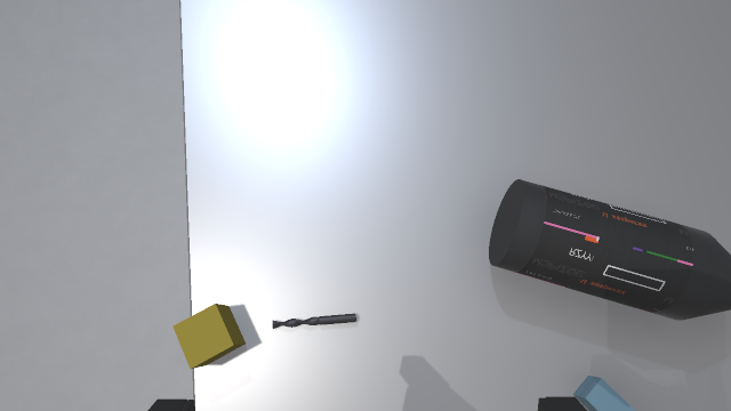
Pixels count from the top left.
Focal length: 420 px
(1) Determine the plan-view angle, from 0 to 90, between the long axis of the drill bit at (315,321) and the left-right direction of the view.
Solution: roughly 5 deg
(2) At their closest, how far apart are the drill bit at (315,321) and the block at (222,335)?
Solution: roughly 2 centimetres
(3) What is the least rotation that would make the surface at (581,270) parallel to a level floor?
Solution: roughly 49 deg
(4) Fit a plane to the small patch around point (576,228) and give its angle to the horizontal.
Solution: roughly 4 deg
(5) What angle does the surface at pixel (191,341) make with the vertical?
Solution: roughly 90 deg
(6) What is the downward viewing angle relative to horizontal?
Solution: roughly 73 deg
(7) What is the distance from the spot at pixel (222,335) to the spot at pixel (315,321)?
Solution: roughly 6 centimetres
